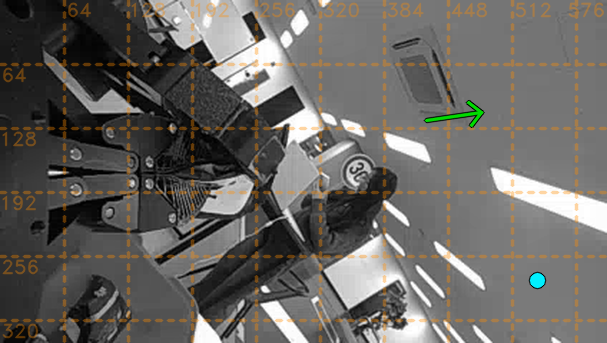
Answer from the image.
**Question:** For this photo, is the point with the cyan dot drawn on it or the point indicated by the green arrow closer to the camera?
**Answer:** the point indicated by the green arrow

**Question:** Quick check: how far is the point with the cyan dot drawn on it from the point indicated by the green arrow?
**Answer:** 6.7 ft

